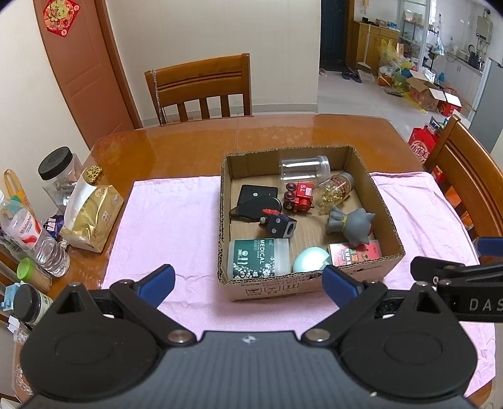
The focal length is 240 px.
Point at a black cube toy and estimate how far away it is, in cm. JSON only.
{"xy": [278, 225], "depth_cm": 32.4}
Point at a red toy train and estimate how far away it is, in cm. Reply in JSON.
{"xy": [298, 197], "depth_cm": 38.8}
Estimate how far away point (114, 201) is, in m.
0.430
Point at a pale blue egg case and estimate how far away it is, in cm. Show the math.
Location: (310, 260)
Opposite edges: (294, 260), (328, 258)
Size in the image = sqrt((328 - 294)^2 + (260 - 258)^2) = 34 px
Actual size: about 4.9 cm
Depth = focal length * actual size / size in the image = 240 * 4.9 / 34 = 34.6 cm
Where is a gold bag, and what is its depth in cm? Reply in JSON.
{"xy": [91, 214], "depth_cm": 37.5}
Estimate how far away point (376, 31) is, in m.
2.289
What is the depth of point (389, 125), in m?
0.596
